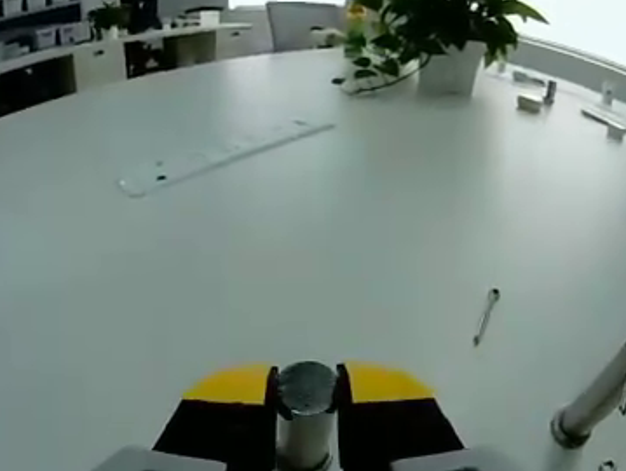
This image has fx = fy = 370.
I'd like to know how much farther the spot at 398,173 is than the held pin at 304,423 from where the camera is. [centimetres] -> The spot at 398,173 is 27.4cm farther back.
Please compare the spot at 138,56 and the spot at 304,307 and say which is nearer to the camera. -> The closer one is the spot at 304,307.
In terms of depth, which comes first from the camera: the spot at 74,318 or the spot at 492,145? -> The spot at 74,318, by the look of it.
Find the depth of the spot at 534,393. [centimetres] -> Approximately 16.6cm.
